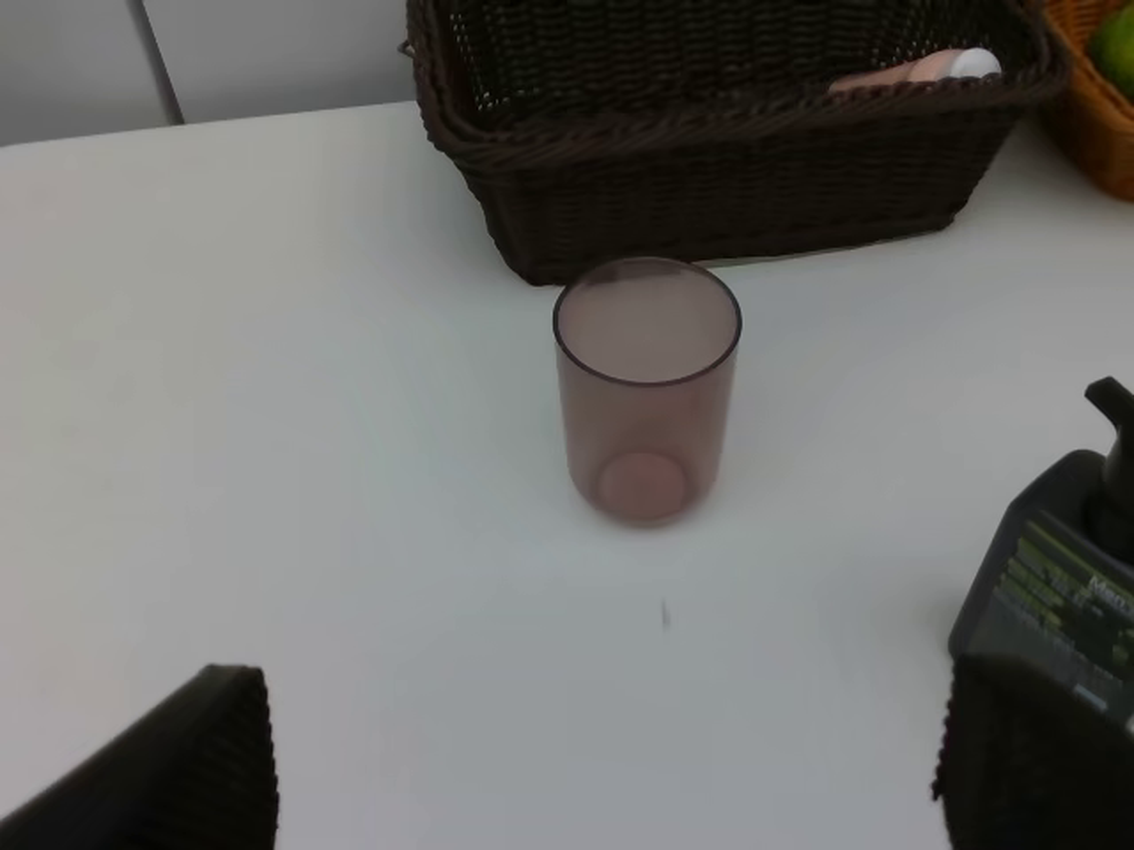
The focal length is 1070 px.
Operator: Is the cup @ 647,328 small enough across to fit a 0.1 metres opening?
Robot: Yes
